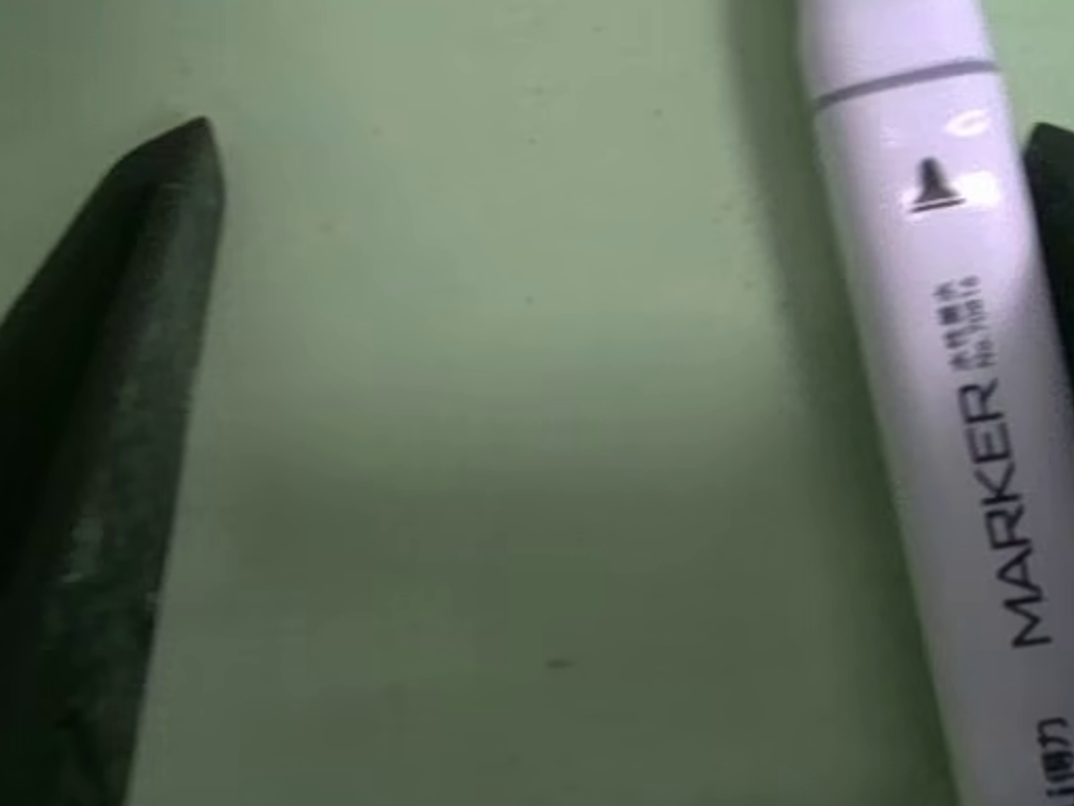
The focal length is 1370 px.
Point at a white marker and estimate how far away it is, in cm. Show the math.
Location: (906, 93)
Edges: (864, 352), (1051, 310)
Size in pixels = √((1051 - 864)² + (352 - 310)²) = 192 px
Real size ≈ 1.5 cm
Depth = focal length × real size / size in pixels = 1370 × 1.5 / 192 = 10.7 cm
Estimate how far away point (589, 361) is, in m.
0.120
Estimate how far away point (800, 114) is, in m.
0.122
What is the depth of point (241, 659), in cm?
12.3
